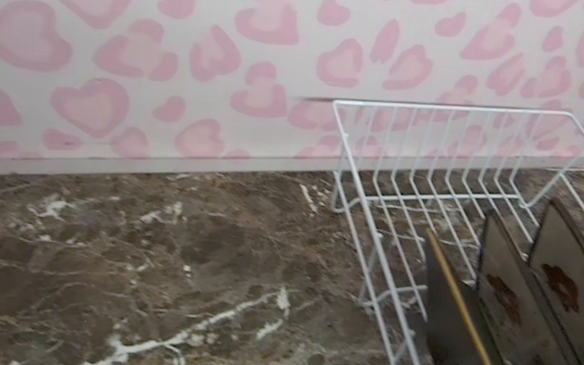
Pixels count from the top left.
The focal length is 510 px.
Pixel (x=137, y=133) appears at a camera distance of fifty-seven centimetres.
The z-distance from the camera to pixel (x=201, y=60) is fifty-three centimetres.
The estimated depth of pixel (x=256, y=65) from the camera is fifty-five centimetres.
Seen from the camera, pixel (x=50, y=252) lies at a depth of forty-nine centimetres.
